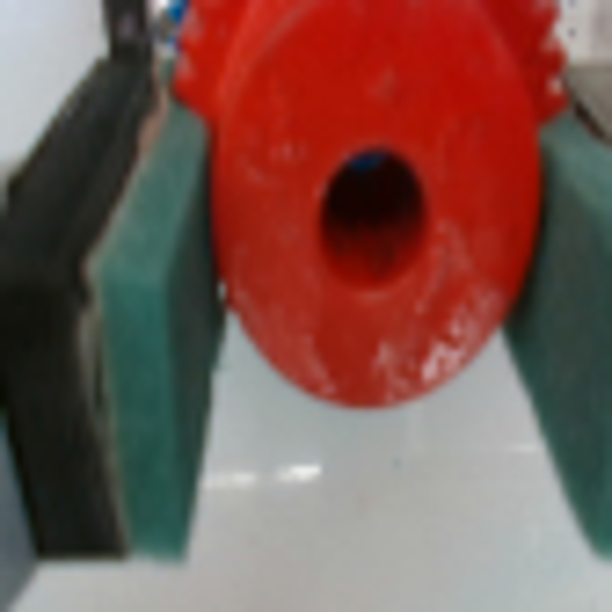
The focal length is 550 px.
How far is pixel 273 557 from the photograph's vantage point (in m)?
0.412

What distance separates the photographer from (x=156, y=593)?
0.423m

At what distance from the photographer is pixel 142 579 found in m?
0.420

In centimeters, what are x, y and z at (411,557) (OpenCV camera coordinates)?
(8.2, 20.1, 41.3)

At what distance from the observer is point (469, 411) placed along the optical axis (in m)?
0.375

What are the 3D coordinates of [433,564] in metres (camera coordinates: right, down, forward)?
(0.101, 0.210, 0.415)

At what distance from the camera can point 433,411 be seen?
0.378m

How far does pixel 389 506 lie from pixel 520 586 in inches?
6.05

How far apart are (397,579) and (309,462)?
134mm

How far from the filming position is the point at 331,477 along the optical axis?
39.6 cm

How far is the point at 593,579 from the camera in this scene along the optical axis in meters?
0.433

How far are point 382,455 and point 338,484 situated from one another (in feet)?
0.132

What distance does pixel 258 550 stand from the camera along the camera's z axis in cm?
41.1

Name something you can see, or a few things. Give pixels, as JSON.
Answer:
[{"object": "red gear", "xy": [360, 229]}]

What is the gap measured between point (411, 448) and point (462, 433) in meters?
0.038
